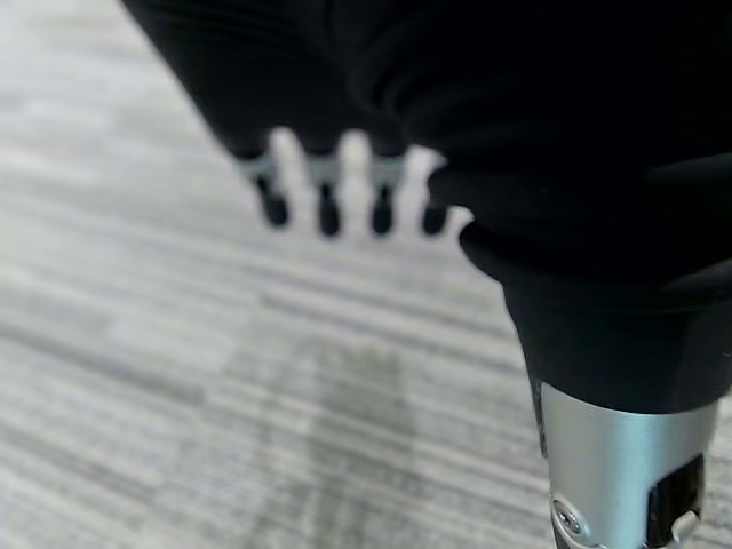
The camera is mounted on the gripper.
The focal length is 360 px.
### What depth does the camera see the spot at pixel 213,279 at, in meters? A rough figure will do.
The spot at pixel 213,279 sits about 0.39 m away.

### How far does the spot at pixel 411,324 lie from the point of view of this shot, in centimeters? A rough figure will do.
The depth is 35 cm.

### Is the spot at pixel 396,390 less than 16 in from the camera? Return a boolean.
True

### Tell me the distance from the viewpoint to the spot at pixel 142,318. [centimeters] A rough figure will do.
Roughly 37 cm from the viewpoint.

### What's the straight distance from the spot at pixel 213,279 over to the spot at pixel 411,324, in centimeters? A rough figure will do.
Best guess: 22 cm.

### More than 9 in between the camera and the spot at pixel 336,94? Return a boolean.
False

